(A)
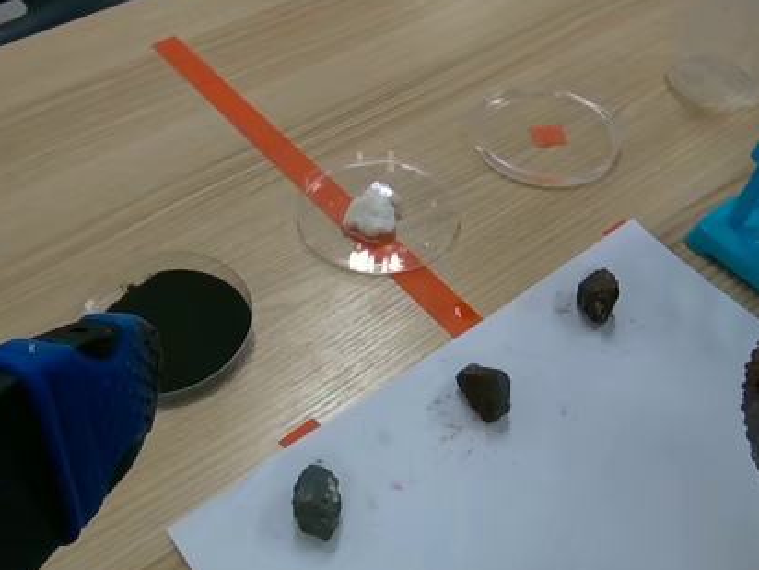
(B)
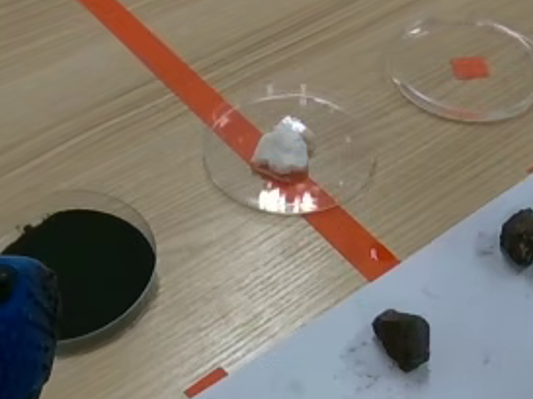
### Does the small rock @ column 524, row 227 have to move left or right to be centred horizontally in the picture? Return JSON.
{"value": "left"}

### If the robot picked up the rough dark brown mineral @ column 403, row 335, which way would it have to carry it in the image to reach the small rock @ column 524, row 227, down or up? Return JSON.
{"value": "up"}

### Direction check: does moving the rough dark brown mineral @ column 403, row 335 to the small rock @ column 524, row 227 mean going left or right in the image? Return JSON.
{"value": "right"}

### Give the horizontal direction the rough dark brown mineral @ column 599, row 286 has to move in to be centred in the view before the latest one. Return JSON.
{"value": "left"}

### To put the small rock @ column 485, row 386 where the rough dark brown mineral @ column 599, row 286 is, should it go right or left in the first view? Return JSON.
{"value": "right"}

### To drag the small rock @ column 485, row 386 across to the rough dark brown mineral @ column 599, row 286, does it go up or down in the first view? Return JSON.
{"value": "up"}

